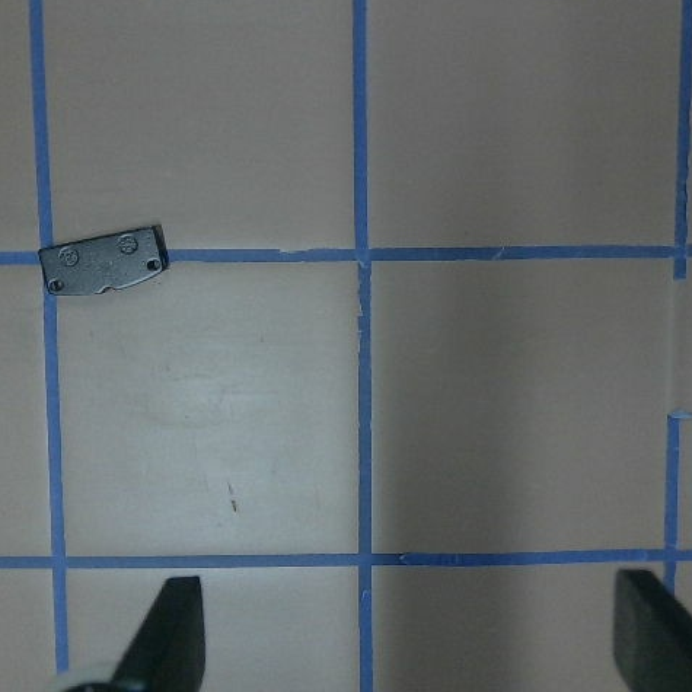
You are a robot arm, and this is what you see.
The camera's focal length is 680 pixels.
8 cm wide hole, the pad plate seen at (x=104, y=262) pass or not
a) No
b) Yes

b

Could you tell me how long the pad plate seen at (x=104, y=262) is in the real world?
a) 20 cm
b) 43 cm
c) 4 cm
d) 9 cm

d

